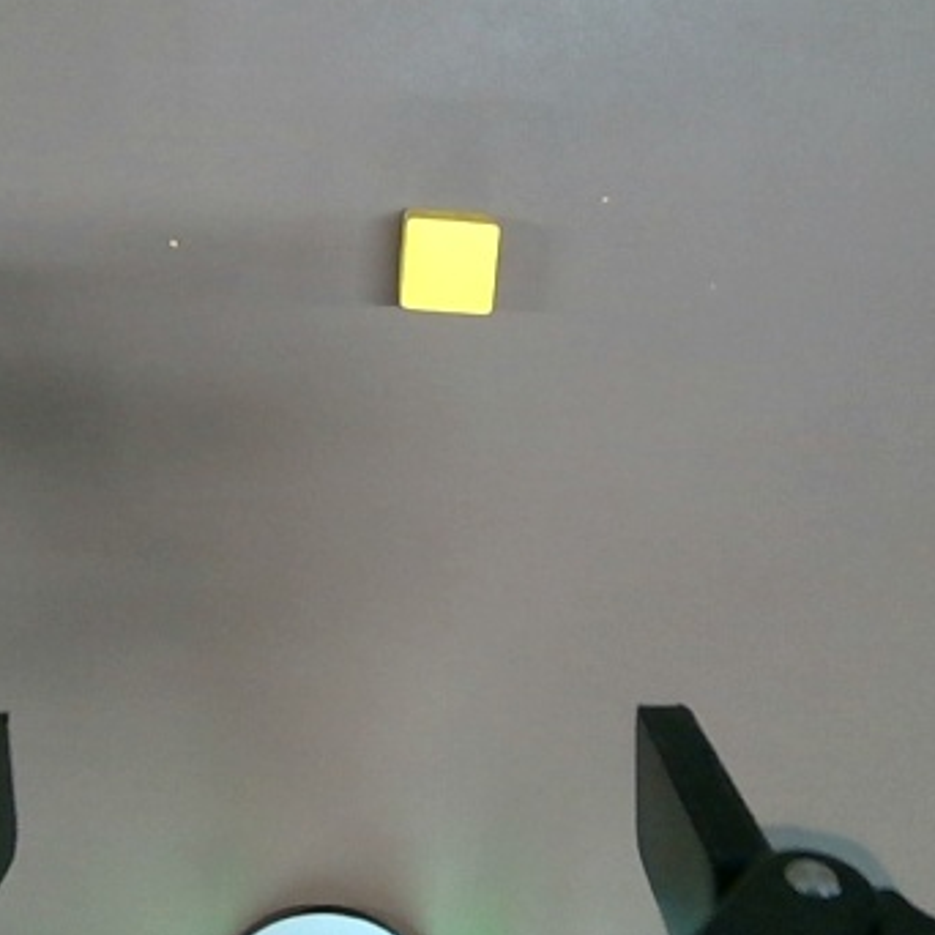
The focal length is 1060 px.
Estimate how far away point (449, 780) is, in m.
0.694
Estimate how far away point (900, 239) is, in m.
0.611
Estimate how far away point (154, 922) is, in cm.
71.8
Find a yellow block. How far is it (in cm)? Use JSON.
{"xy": [449, 263], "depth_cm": 56.7}
